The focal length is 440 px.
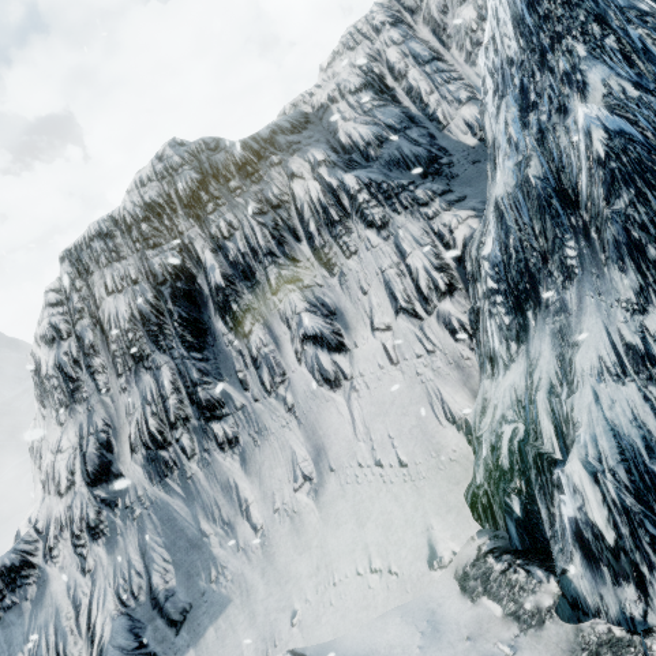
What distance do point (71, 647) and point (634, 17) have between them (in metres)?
8.04

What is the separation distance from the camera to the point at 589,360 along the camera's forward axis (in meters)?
3.29

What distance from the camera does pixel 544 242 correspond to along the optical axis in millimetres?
4063

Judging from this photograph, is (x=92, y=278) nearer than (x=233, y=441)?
No

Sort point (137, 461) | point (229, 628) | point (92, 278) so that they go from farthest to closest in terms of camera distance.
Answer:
point (92, 278), point (137, 461), point (229, 628)

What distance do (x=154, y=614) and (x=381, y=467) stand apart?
2.85m

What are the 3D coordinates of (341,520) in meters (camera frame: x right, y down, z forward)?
(0.13, 2.02, 4.51)

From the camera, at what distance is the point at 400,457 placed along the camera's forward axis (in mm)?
4670

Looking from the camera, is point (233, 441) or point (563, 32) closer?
point (563, 32)

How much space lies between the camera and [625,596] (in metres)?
2.48

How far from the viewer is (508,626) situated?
289cm

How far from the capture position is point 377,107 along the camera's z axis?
25.5 feet

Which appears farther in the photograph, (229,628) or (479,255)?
(479,255)

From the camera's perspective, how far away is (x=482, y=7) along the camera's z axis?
7531 millimetres

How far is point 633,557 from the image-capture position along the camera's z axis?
247cm

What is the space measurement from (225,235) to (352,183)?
207cm

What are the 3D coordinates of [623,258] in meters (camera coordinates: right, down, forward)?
(2.15, -0.50, 3.29)

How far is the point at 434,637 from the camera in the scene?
3.18 meters

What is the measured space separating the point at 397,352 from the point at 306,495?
6.57ft

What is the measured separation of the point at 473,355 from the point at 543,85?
109 inches

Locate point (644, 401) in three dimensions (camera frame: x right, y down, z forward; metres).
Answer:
(2.03, 0.48, 2.89)

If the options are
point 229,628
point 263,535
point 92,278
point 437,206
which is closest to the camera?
point 229,628

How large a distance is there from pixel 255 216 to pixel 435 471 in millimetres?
4555
